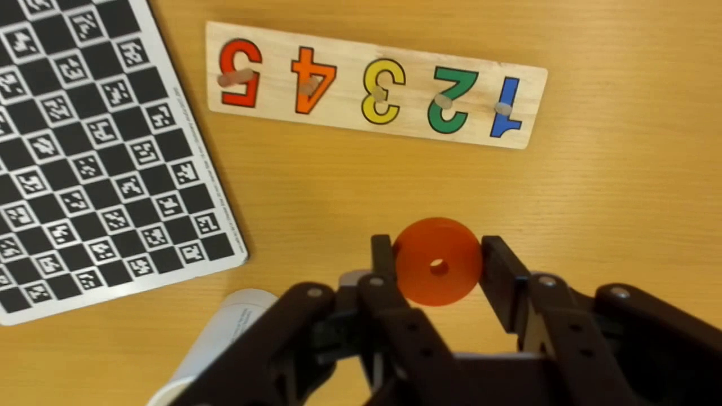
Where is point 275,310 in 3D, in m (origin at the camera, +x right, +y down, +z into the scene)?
(-0.023, 0.028, 0.110)

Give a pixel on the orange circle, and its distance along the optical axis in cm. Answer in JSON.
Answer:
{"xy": [435, 239], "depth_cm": 15.8}

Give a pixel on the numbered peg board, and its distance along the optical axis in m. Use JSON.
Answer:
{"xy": [343, 73], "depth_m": 0.261}

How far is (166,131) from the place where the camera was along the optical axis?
0.905 ft

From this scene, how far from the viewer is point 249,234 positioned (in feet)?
1.04

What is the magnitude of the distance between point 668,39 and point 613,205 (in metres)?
0.12

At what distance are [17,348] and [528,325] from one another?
1.392 ft

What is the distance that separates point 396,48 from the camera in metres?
0.26

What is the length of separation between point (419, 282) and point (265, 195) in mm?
174

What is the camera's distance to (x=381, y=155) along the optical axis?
29.5 centimetres

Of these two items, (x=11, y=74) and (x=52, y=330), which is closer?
(x=11, y=74)

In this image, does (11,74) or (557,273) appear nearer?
(11,74)

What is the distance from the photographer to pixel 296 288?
0.393 ft

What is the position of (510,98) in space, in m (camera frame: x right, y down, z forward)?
(0.096, -0.070, 0.270)

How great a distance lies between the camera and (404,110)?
0.27 metres

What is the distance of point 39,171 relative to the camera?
0.28 meters

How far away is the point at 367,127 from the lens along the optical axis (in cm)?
27.5

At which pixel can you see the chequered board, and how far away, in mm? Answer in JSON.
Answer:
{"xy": [102, 168], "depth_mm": 281}

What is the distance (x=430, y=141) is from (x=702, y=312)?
0.29m

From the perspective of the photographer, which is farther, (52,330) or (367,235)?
(52,330)
